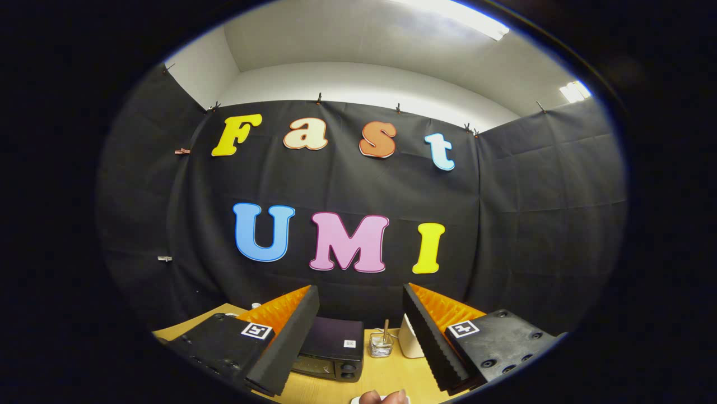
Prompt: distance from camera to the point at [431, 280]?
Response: 34.2 inches

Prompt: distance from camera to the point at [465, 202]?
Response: 38.3 inches

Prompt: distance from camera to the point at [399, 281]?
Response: 33.1 inches

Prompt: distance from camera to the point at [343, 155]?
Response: 35.0 inches

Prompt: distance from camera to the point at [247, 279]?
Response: 28.7 inches

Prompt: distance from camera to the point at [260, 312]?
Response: 3.3 inches

